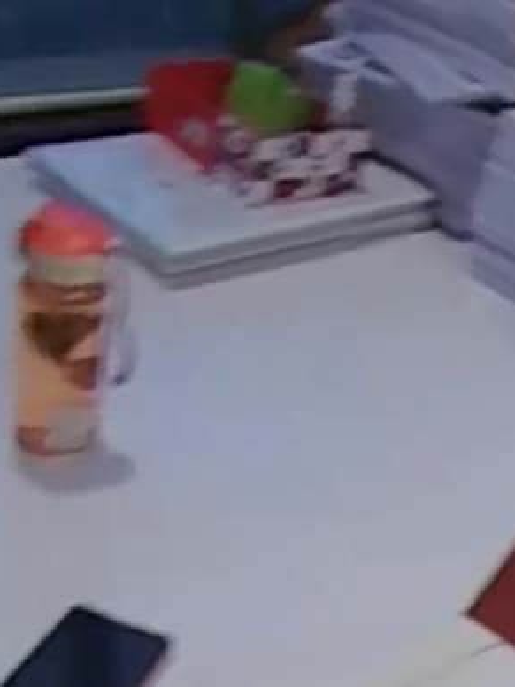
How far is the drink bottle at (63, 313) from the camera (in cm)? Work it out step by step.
Endpoints: (70, 203), (63, 455)
True span ≈ 20.2 cm
Apparent span = √((70 - 63)² + (455 - 203)²) = 252 px
Focal length ≈ 1180 px
Distance from the camera = focal length · true span / apparent span = 1180 · 20.2 / 252 = 94.6 cm
